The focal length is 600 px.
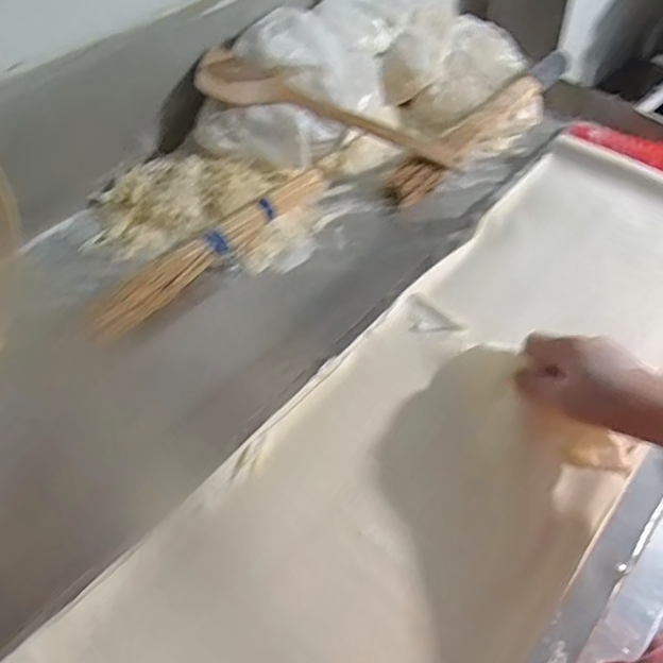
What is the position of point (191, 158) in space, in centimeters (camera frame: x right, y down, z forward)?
(-18.8, -23.2, 80.9)

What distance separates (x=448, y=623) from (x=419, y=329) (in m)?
0.254

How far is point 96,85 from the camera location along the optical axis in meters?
0.790

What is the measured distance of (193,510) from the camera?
456 mm

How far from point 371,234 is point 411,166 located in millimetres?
120

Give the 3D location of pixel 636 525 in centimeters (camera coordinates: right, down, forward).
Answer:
(28.2, 17.9, 55.5)

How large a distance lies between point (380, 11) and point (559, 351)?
71.8 cm

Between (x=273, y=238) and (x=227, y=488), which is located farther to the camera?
(x=273, y=238)

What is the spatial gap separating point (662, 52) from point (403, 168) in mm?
2078

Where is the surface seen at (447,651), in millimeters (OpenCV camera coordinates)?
(77, 211, 397)

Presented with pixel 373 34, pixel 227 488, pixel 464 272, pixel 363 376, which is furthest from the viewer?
pixel 373 34

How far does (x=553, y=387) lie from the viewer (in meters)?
0.460

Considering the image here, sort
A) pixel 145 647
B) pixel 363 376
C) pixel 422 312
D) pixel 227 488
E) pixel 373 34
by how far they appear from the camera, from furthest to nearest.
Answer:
pixel 373 34
pixel 422 312
pixel 363 376
pixel 227 488
pixel 145 647

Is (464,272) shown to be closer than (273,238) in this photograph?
Yes

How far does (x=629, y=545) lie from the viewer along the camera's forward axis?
54.7 cm

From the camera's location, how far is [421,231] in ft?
2.702

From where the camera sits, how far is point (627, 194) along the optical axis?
69.1 cm

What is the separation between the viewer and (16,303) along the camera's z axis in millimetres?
695

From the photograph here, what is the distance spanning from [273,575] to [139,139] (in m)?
0.648

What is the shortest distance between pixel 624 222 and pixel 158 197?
0.573m

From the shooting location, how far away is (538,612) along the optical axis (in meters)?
0.426

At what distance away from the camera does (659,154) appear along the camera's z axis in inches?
35.62

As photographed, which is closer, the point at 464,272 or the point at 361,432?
the point at 361,432
